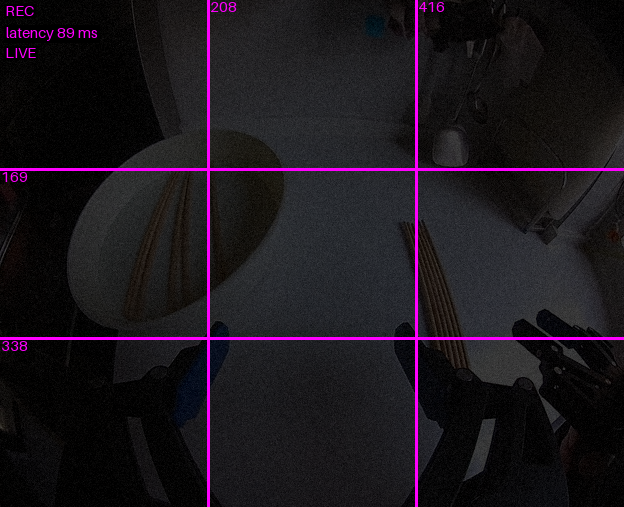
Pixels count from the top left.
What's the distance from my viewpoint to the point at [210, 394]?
Maybe 19.1 centimeters.
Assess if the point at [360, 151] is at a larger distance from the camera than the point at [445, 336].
Yes
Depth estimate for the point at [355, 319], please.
Estimated at 24.2 centimeters.
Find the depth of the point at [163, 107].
Depth: 28.8 centimeters.
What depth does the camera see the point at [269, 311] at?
Roughly 24.2 centimeters from the viewpoint.
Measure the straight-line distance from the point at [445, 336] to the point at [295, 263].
Somewhere around 19.2 centimeters.
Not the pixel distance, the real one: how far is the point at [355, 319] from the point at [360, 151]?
Estimated: 30.8 centimeters.
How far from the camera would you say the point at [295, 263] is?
Its depth is about 27.3 centimeters.
